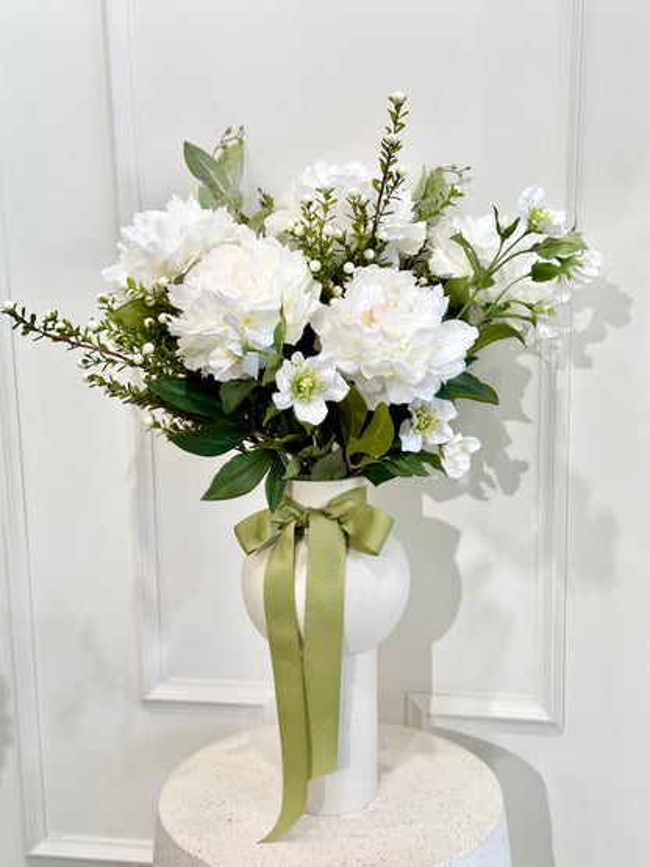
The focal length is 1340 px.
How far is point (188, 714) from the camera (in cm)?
155.1
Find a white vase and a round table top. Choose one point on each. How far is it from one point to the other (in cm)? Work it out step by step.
White vase: pixel (358, 647), depth ≈ 124.6 cm
Round table top: pixel (372, 836), depth ≈ 123.6 cm
Gap in the image plane ≈ 17.4 cm
Depth gap = 124.6 - 123.6 = 1.0 cm
Total distance = √(gap in the image plane² + depth gap²) = √(17.4² + 1.0²) = 17.4 cm
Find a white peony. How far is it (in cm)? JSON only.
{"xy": [392, 336], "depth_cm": 113.5}
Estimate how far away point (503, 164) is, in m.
1.41
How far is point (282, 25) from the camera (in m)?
1.42
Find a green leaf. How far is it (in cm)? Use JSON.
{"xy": [211, 438], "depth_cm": 121.6}
